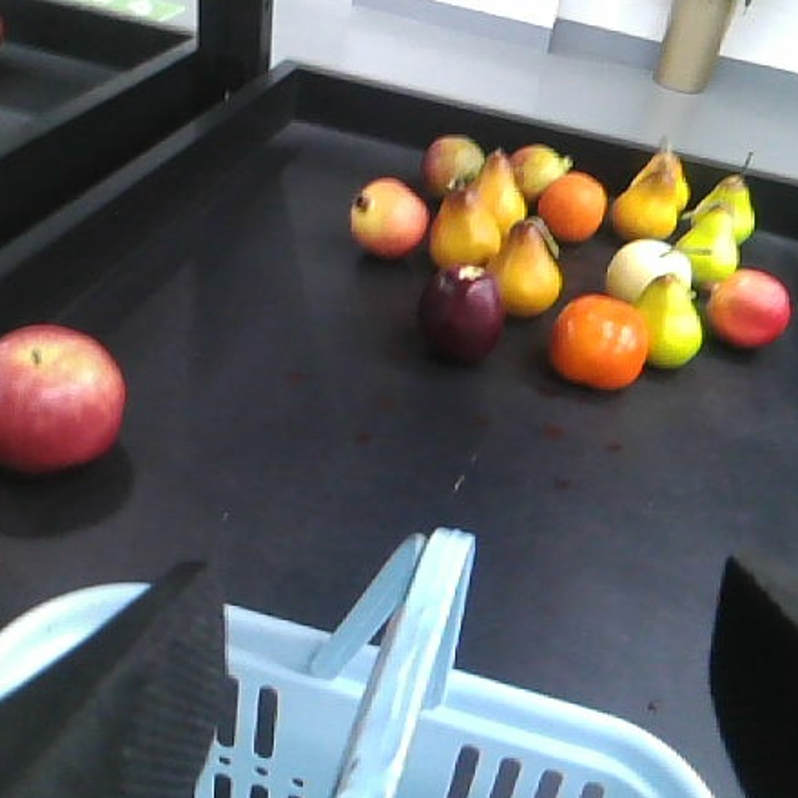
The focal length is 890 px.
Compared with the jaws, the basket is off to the left.
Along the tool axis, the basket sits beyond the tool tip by 0.059 m.
